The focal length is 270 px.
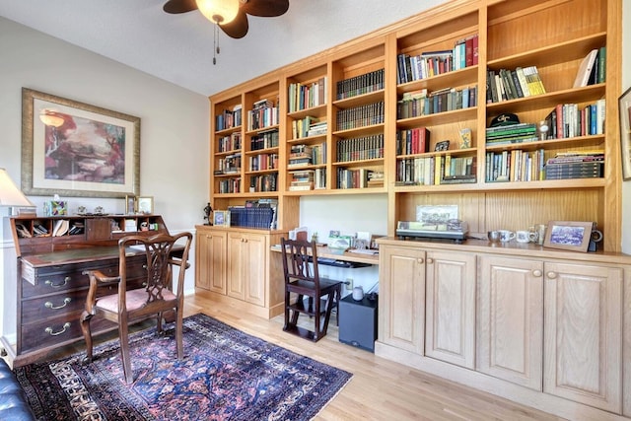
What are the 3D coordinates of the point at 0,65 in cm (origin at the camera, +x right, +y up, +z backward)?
(-265, 122, -228)

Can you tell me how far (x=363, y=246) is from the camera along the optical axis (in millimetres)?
2771

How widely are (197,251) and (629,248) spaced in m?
4.03

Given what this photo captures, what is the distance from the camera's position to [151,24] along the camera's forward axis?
2357mm

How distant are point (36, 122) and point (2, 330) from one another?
5.99 ft

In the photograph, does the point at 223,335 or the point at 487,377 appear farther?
the point at 223,335

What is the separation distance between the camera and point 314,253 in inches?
92.1

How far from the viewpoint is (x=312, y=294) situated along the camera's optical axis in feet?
7.95

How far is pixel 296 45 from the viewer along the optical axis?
2.65 metres

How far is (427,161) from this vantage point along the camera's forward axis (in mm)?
2318

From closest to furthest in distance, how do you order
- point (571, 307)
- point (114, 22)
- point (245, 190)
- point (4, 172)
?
point (571, 307) → point (4, 172) → point (114, 22) → point (245, 190)

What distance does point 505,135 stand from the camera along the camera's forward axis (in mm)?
1980

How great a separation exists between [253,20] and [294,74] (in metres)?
0.79

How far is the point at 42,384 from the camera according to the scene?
178cm

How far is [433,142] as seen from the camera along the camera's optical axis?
2461mm

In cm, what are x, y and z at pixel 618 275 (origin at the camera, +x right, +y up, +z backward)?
(162, -35, -145)

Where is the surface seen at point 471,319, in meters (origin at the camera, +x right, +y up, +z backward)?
(1.05, -0.73, -1.82)

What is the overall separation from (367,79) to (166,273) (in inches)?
95.8

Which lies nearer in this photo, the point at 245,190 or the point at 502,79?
the point at 502,79

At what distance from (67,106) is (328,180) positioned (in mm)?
2631

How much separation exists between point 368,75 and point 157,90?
2.57 m

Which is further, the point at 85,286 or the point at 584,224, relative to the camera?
the point at 85,286

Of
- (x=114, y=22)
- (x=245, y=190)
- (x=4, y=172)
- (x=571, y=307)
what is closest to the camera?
(x=571, y=307)
